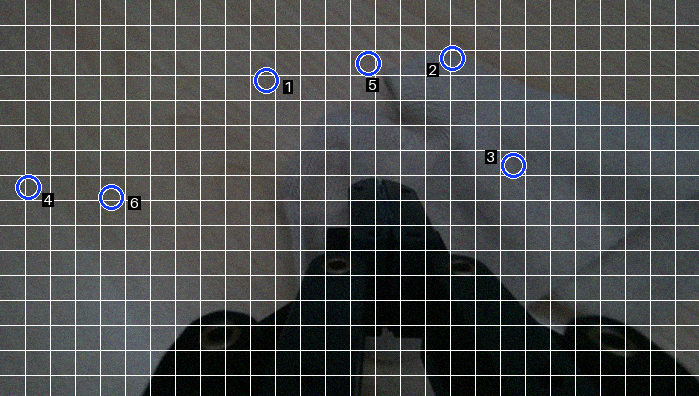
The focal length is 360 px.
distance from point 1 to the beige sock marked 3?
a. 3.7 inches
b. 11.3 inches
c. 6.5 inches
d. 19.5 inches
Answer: a
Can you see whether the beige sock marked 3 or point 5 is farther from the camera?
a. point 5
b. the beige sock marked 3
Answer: a
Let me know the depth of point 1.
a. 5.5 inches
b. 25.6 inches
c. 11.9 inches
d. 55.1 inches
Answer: a
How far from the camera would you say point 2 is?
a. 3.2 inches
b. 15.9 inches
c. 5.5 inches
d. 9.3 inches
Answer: c
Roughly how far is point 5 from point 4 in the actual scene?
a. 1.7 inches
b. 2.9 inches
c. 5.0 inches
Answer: c
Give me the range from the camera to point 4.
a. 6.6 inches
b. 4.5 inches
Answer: b
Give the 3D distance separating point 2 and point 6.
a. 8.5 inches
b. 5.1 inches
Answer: b
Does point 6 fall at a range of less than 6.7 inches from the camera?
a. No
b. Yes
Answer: b
